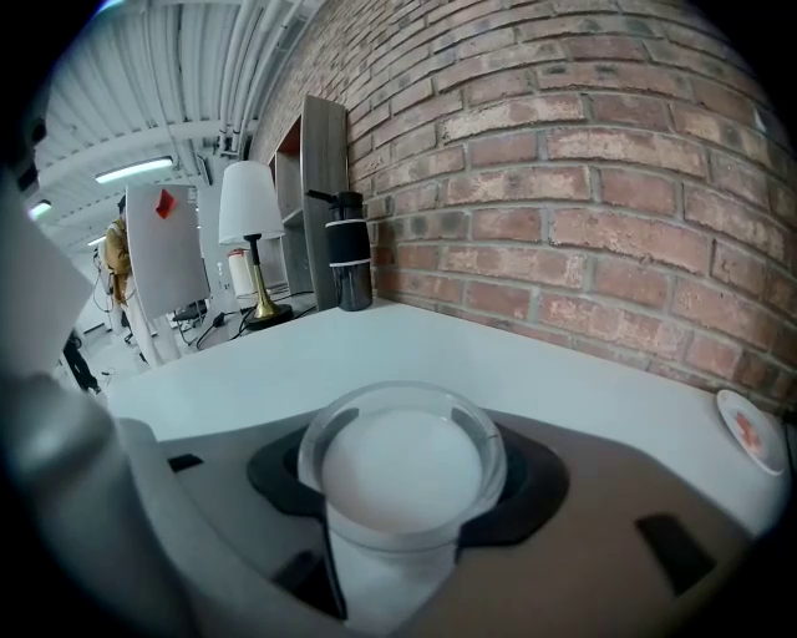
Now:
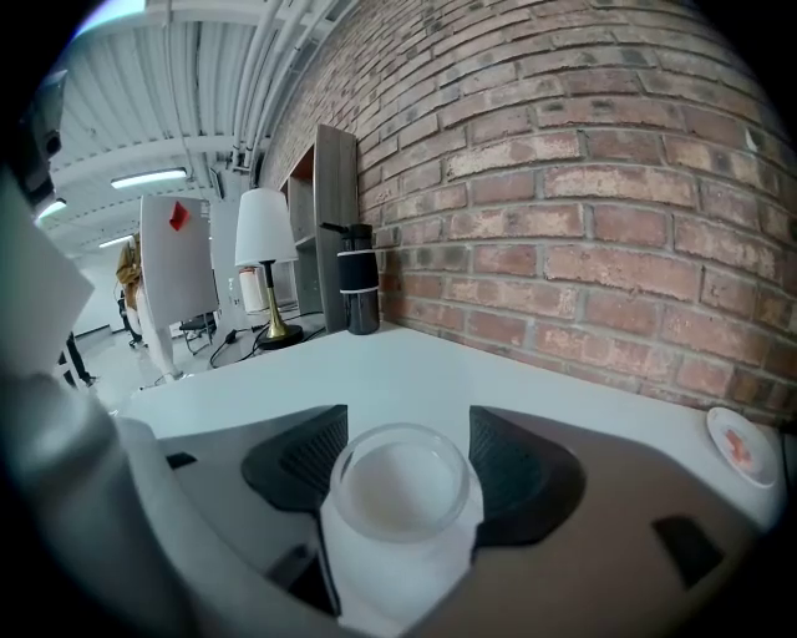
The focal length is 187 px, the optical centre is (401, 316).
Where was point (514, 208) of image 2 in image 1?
[516, 170]
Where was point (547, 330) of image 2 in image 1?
[552, 301]
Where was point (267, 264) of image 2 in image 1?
[252, 240]
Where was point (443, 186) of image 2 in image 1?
[439, 149]
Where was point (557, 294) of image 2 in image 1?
[563, 261]
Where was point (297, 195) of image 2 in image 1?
[284, 170]
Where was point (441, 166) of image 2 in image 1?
[436, 130]
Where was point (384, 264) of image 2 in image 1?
[376, 237]
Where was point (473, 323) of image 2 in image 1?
[473, 294]
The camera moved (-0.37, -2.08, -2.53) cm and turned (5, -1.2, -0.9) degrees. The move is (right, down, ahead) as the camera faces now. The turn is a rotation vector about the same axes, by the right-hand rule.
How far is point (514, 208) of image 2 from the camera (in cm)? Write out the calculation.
In image 1: (516, 170)
Lens distortion: too large to triangulate
Depth ~ 24.2 cm
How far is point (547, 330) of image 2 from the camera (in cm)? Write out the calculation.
In image 1: (552, 301)
Lens distortion: too large to triangulate
Depth ~ 24.9 cm
